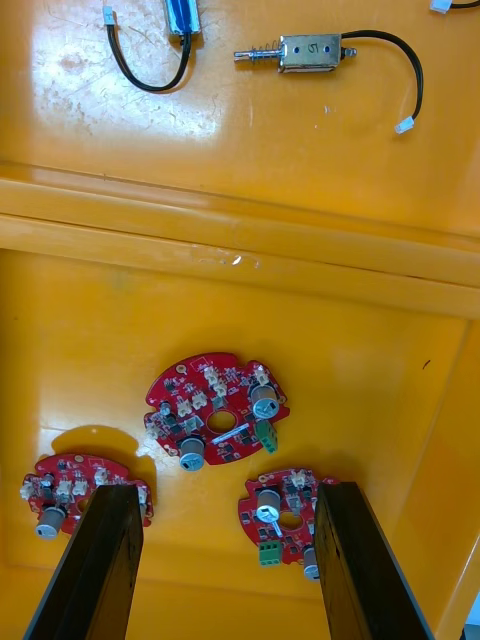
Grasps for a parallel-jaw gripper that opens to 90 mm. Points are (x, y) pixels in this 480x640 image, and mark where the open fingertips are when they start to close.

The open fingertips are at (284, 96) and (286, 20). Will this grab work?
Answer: Yes

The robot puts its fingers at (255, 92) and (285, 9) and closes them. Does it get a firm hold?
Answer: Yes

